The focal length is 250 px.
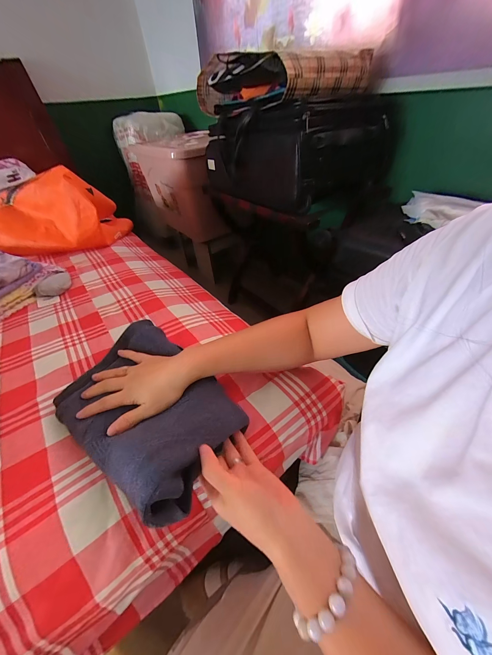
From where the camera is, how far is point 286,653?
28.5 cm

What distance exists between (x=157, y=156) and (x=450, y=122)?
3.471 feet

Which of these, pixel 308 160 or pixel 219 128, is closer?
pixel 308 160

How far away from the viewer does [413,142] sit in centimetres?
77.4

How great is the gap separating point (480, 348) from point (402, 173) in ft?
2.917

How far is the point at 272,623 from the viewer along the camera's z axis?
299 mm

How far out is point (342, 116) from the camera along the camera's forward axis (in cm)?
62.9

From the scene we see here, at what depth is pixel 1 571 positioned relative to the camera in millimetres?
270

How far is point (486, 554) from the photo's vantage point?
0.153 metres

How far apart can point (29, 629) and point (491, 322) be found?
20.68 inches

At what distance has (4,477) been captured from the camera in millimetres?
327

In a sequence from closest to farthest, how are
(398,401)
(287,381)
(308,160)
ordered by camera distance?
(398,401) → (287,381) → (308,160)

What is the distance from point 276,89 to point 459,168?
0.664 meters

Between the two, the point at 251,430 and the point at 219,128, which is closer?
the point at 251,430

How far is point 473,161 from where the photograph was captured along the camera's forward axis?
2.666 feet

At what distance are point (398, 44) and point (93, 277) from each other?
101.0 centimetres

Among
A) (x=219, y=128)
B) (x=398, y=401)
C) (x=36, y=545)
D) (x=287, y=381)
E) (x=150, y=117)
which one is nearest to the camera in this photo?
(x=398, y=401)

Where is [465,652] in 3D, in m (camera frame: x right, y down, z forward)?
(0.137, 0.203, 0.156)

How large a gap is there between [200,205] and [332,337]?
110.5 centimetres

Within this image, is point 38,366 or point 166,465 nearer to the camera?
point 166,465

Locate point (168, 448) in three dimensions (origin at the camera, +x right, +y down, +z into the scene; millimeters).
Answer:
(-85, 132, 274)

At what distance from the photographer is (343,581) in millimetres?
219

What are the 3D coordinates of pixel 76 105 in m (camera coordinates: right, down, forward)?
(-1.144, -1.496, 1.687)
